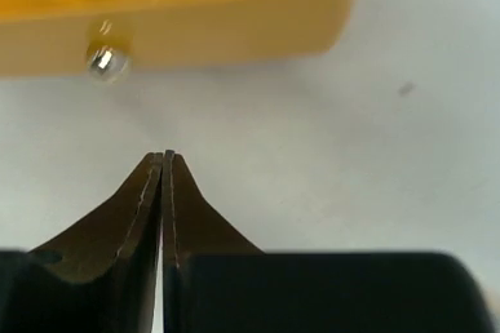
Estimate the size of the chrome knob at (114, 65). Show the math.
Actual span ≈ 2.0 cm
Edges: (90, 60), (128, 69)
Span in pixels = √((128 − 90)² + (69 − 60)²) = 39 px
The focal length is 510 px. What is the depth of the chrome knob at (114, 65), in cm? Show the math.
Distance = focal length × actual span ÷ span in pixels = 510 × 2.0 ÷ 39 = 26.2 cm
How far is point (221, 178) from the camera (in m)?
0.355
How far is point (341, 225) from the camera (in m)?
0.332
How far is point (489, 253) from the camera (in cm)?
31.1
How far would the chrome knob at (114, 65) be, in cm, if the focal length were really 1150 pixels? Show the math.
Distance = focal length × actual span ÷ span in pixels = 1150 × 2.0 ÷ 39 = 59.0 cm
